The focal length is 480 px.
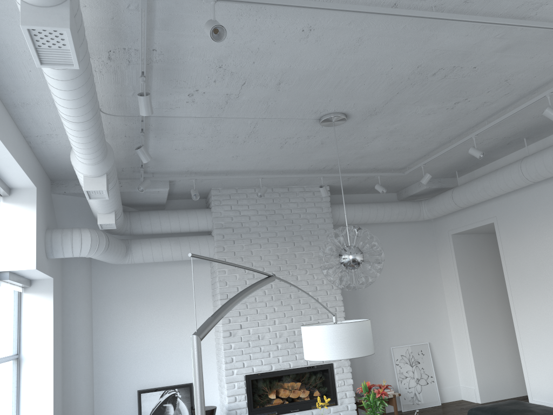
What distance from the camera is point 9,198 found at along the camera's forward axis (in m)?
4.46

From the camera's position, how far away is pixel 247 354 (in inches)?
233

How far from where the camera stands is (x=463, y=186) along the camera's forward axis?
6.38 meters

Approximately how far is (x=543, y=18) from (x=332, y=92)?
1504 mm

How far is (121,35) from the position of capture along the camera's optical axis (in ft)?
9.18

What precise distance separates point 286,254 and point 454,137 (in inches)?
100

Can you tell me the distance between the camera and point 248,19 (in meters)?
2.77

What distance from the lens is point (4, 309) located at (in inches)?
982

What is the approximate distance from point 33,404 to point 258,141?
11.7 feet

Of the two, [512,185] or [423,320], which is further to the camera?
[423,320]

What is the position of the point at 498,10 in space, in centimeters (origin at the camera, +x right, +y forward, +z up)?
(135, 292, 120)

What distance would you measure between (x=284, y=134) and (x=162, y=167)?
149 cm

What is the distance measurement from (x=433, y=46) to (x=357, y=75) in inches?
22.8

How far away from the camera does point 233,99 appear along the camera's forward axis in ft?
12.4

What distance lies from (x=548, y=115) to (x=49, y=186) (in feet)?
16.2

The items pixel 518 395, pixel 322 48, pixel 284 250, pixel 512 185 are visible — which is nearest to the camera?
pixel 322 48

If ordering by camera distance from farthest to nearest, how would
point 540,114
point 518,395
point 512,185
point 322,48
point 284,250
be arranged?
point 518,395 → point 284,250 → point 512,185 → point 540,114 → point 322,48

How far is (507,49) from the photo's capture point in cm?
342

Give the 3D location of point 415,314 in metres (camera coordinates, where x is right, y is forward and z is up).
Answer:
(2.12, 7.30, -1.63)

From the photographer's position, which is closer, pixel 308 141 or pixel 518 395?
pixel 308 141

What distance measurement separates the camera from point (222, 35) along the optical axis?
2.37 metres

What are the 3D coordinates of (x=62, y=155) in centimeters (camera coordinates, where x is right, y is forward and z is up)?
(-206, 461, 50)

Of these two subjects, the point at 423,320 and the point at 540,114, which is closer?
the point at 540,114
